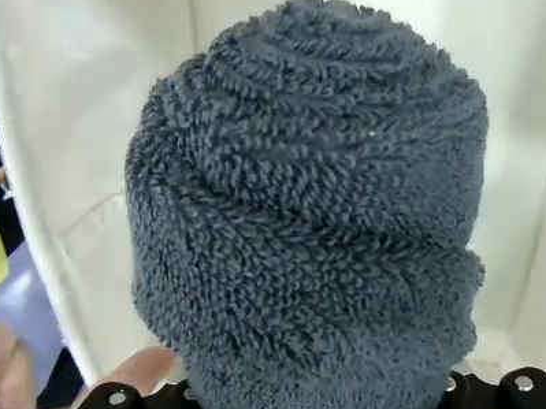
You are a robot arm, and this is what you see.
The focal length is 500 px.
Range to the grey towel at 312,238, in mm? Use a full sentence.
In this image, the depth of the grey towel at 312,238 is roughly 78 mm.

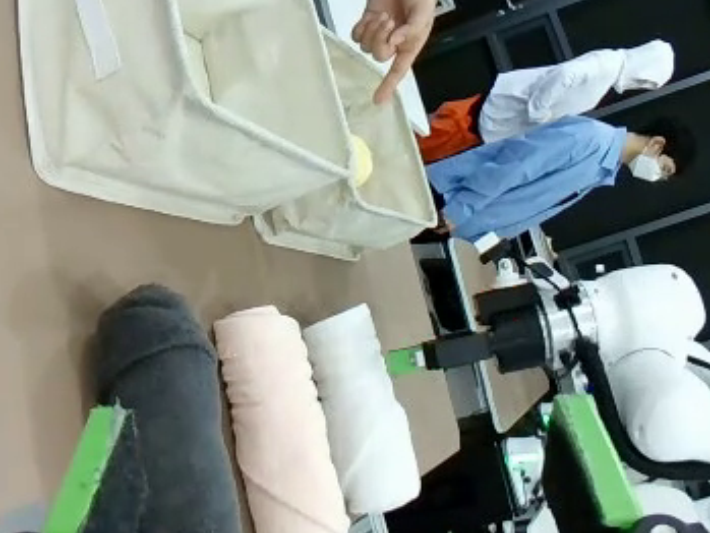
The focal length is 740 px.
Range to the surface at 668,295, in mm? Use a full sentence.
In this image, the depth of the surface at 668,295 is roughly 718 mm.

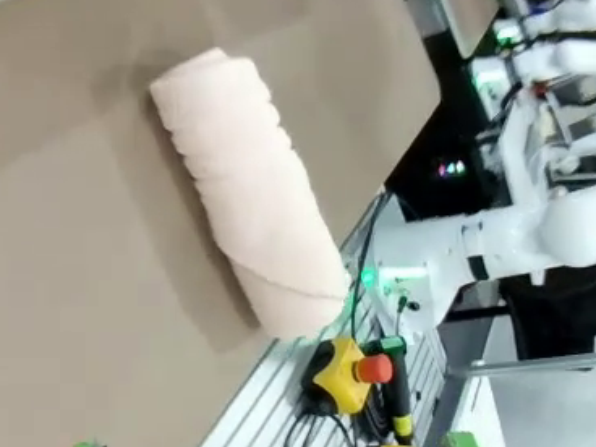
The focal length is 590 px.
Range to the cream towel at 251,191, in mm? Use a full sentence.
In this image, the depth of the cream towel at 251,191 is roughly 396 mm.

